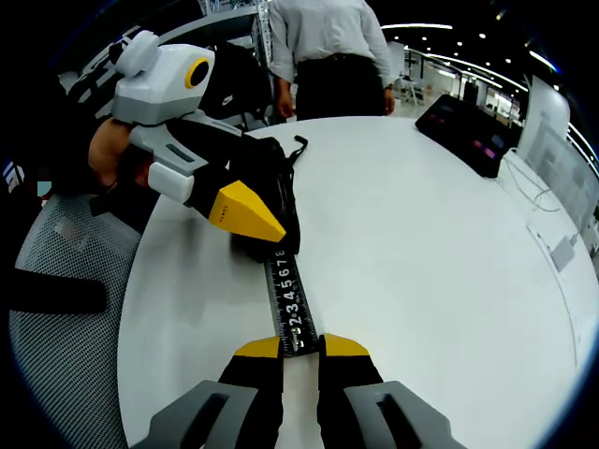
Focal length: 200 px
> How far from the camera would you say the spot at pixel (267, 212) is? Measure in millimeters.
137
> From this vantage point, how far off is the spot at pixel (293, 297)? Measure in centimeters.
12.3
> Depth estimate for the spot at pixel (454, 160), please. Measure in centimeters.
27.6
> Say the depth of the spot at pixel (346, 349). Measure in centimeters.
8.5
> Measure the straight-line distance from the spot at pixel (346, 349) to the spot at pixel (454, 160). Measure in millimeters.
390
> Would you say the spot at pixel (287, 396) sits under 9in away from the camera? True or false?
True.
